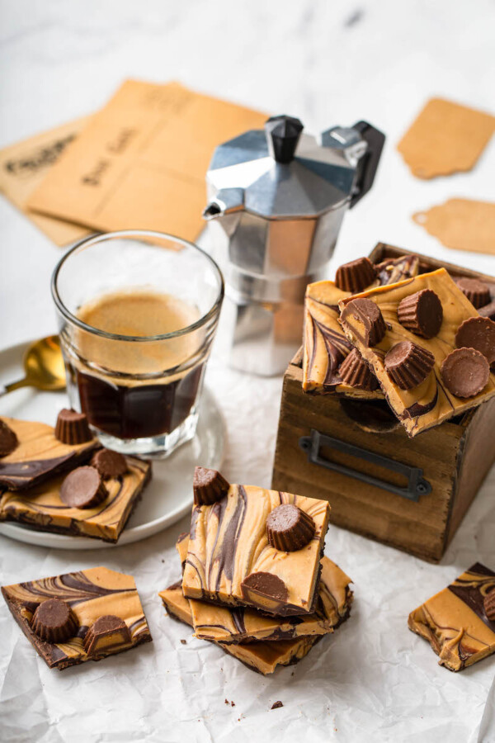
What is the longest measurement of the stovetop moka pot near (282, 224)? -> 12.9 cm
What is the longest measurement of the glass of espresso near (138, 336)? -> 11.4 cm
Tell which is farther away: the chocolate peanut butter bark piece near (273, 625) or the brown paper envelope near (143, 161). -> the brown paper envelope
